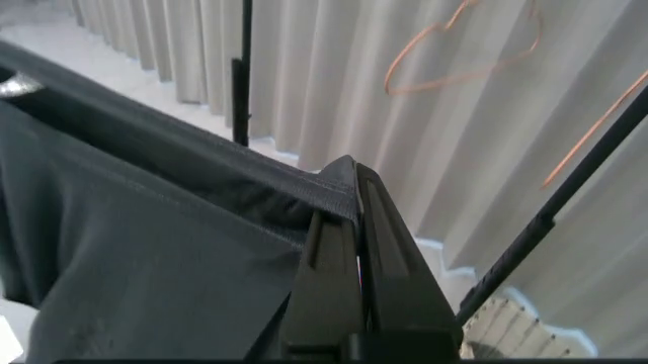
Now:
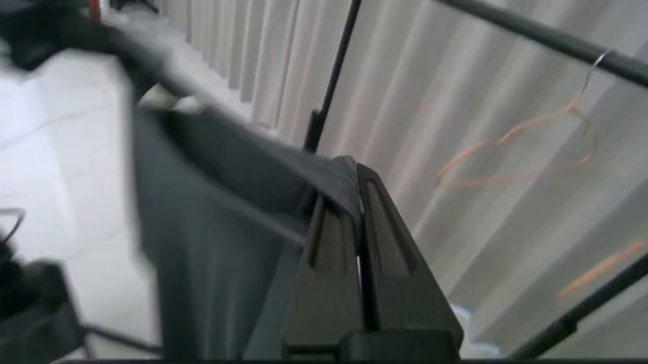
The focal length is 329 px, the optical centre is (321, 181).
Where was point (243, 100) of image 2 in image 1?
[163, 80]
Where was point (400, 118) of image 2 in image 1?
[334, 61]
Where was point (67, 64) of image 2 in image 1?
out of view
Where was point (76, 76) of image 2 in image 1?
out of view
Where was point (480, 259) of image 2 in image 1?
[441, 187]
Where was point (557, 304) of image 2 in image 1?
[520, 212]
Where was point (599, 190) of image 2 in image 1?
[543, 90]
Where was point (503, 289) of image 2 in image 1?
[468, 211]
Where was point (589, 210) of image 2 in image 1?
[536, 112]
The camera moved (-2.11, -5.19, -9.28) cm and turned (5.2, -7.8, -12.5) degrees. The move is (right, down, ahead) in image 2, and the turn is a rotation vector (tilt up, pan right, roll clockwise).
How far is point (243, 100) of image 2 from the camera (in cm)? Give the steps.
Same point in image 1: (163, 80)
Lens distortion: small
Corrected for the turn = (163, 80) rotated by (-5.2, 7.8, 12.5) degrees = (238, 91)
Shift in y = 91 - 100 = -9 px, too small to triangulate
Depth by eye: about 241.4 cm
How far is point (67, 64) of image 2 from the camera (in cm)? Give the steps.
Same point in image 1: out of view, so can't triangulate
Depth by eye: about 216.8 cm
